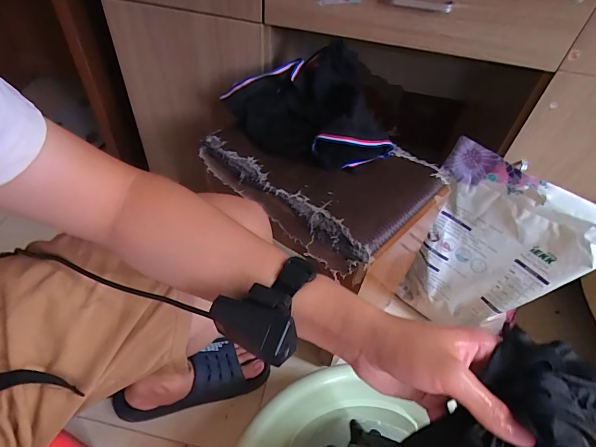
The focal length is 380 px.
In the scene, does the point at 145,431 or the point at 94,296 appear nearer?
the point at 94,296

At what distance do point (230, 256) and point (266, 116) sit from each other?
0.408m

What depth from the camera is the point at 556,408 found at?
24.1cm

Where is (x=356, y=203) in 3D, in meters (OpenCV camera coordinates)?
(0.089, -0.030, 0.568)

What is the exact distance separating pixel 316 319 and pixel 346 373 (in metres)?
0.409

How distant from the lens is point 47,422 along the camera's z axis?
15.49 inches

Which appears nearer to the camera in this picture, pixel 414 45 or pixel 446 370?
pixel 446 370

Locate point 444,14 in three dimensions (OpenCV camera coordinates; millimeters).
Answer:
(224, -319, 573)

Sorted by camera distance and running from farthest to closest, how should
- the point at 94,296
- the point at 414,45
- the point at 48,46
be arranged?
the point at 48,46 → the point at 414,45 → the point at 94,296

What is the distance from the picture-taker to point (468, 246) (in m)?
0.821

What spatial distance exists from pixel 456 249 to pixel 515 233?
0.406ft

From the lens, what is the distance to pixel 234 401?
0.781m

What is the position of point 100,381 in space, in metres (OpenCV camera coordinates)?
(-0.216, 0.174, 0.412)

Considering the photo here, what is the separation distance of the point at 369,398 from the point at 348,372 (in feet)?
0.213

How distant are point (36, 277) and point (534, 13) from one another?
747 mm

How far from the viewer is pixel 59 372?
38.8cm

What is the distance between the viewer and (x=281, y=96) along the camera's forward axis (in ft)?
2.234

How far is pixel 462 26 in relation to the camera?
0.600 meters

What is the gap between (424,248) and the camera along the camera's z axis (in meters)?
0.873

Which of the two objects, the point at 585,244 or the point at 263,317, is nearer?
the point at 263,317

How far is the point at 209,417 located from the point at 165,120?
2.086 ft

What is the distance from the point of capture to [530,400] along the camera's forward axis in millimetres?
249

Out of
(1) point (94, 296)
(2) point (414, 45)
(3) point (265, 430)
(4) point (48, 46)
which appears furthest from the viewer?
(4) point (48, 46)
